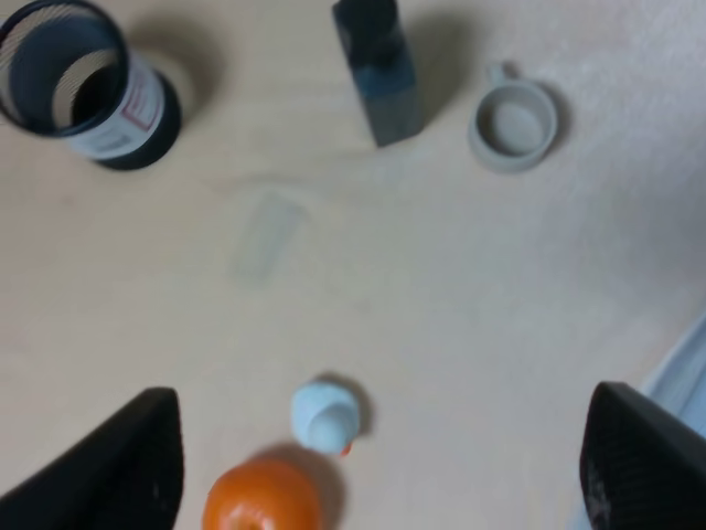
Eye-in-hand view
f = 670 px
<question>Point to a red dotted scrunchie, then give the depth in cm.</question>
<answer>Not in view.</answer>
<question>What's the range from the camera to the spot at <438, 261>?</question>
<answer>Roughly 46.4 centimetres.</answer>
<question>the depth at the spot at <52, 24>?</question>
<answer>Roughly 42.7 centimetres.</answer>
